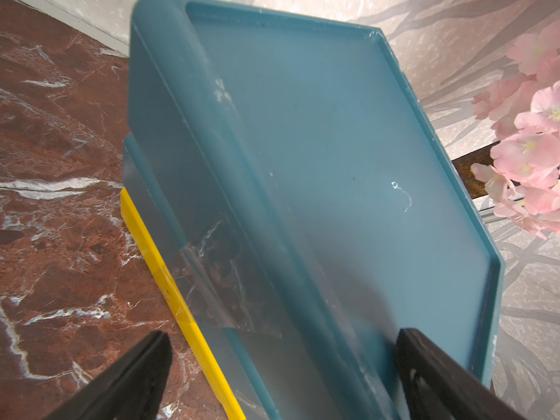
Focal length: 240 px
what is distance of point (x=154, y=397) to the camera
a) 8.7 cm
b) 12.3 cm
a

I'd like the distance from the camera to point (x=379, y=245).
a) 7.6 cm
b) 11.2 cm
b

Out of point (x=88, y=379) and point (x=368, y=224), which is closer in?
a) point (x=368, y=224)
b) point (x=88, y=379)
a

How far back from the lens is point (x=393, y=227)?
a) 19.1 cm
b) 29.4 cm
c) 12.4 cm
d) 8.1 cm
c

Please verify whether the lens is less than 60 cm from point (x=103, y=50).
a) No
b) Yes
b

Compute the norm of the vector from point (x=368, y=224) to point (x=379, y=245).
1.1 cm

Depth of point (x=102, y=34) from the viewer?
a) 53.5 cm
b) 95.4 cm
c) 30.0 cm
c

